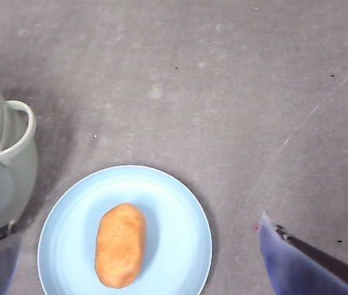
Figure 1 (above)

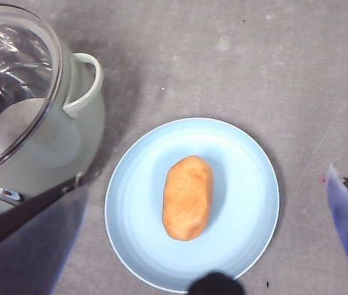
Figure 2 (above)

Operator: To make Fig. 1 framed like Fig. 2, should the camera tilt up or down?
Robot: Down
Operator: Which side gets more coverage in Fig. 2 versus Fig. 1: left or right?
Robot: Left
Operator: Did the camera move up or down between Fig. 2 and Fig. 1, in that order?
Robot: Up
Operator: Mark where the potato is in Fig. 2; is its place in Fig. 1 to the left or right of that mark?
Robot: Left
